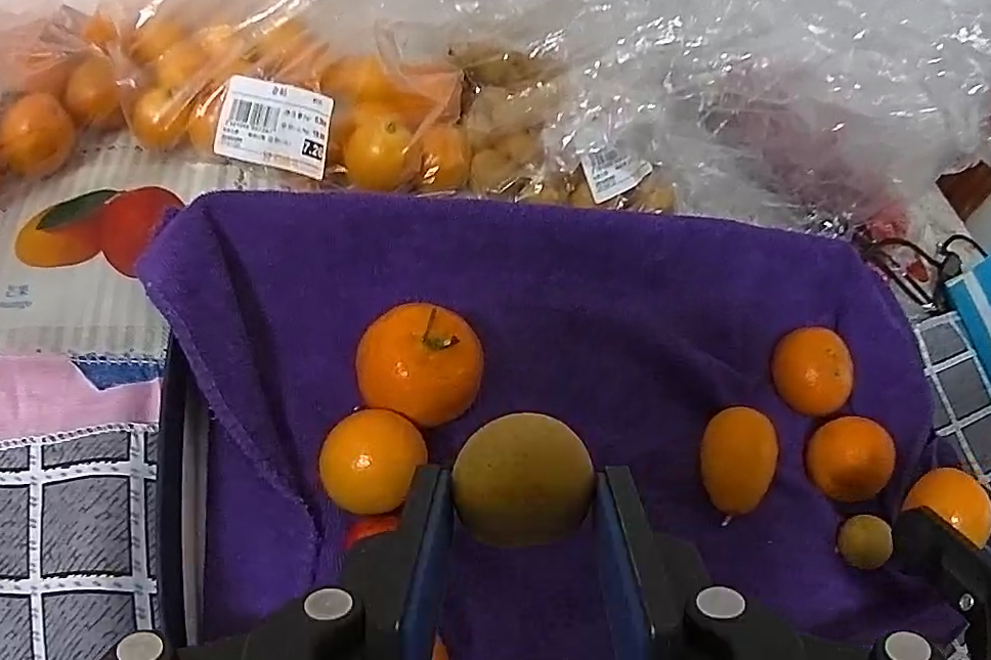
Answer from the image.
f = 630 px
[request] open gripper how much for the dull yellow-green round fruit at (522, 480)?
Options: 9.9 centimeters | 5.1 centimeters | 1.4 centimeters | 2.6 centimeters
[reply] 2.6 centimeters
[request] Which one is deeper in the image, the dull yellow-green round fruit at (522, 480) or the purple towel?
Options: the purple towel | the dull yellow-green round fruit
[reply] the purple towel
